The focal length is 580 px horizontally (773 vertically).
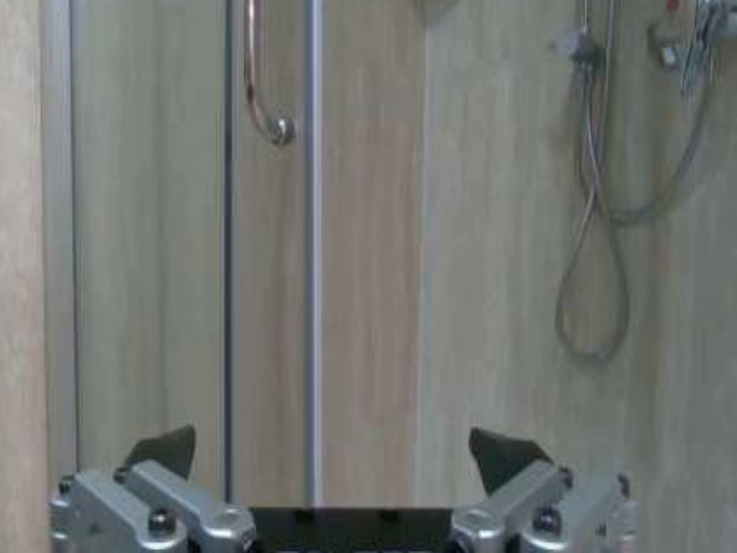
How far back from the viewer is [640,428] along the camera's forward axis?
1020mm

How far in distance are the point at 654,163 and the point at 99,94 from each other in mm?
856

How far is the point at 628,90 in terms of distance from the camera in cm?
101.3

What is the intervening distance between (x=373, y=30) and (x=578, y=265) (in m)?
0.508

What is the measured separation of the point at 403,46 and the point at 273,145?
802 millimetres

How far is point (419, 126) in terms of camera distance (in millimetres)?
1252

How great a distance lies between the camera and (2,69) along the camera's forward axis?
2.227 ft

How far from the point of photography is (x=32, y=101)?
70.8cm

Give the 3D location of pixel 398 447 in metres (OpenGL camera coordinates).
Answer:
(0.060, -0.276, -1.268)

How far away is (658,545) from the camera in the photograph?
1.011 m

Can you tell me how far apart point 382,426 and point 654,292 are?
53.8 cm

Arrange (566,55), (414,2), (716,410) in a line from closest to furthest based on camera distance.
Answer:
(716,410), (566,55), (414,2)

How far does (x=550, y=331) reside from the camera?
43.71 inches

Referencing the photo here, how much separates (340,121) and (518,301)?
428 millimetres

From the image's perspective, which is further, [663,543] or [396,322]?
[396,322]

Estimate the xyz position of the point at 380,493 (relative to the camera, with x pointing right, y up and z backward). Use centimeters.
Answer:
(2.2, -33.9, -122.5)

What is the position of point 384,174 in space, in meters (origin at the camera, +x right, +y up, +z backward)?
(0.029, 0.158, -1.185)

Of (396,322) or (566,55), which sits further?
(396,322)

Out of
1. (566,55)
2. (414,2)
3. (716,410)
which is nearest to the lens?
(716,410)

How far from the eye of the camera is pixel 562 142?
3.549 feet

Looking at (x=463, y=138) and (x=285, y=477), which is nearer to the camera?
(x=285, y=477)

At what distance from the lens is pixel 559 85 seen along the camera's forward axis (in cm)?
108.3

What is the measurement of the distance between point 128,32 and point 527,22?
77.3cm
